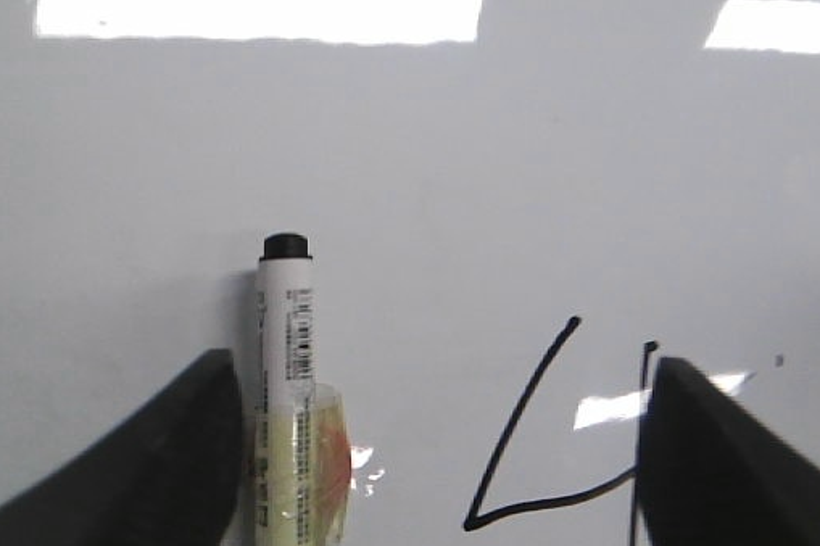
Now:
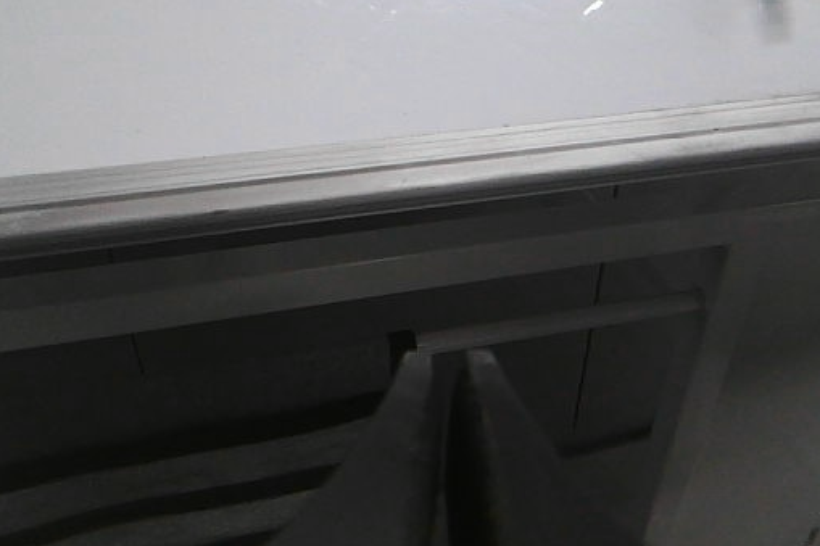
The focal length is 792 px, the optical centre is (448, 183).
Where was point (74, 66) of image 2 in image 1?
out of view
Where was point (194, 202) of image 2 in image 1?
out of view
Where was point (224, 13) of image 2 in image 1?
out of view
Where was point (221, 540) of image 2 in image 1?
out of view
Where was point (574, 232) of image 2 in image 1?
out of view
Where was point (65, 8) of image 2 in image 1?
out of view
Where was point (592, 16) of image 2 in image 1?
out of view
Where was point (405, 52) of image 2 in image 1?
out of view
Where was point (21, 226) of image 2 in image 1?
out of view
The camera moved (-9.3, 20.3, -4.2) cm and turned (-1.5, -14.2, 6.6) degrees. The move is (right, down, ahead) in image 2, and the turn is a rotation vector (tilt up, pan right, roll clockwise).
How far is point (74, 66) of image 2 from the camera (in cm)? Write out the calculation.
Same point in image 1: out of view, so can't triangulate
Depth by eye ≈ 23.3 cm
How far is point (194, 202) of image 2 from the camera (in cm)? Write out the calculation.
Same point in image 1: out of view, so can't triangulate
Depth by eye ≈ 22.9 cm
